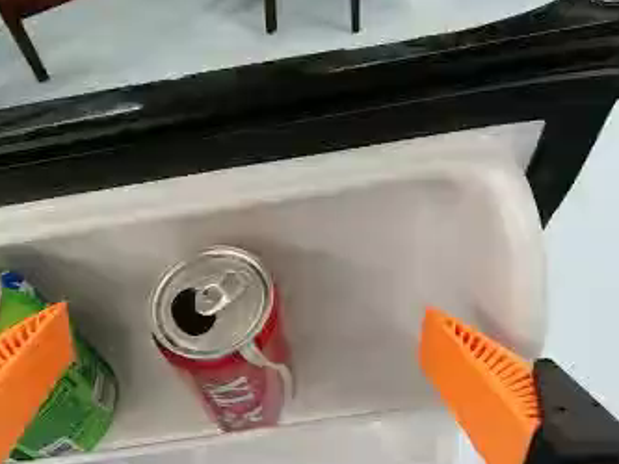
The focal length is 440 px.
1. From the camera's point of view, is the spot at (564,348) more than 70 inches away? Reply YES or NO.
NO
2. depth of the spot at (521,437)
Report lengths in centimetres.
12.8 centimetres
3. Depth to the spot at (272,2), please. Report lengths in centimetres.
172.2 centimetres
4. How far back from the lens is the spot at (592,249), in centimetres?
109.3 centimetres
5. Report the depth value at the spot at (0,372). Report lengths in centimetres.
12.4 centimetres
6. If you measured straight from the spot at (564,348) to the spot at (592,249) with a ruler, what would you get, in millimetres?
281 millimetres
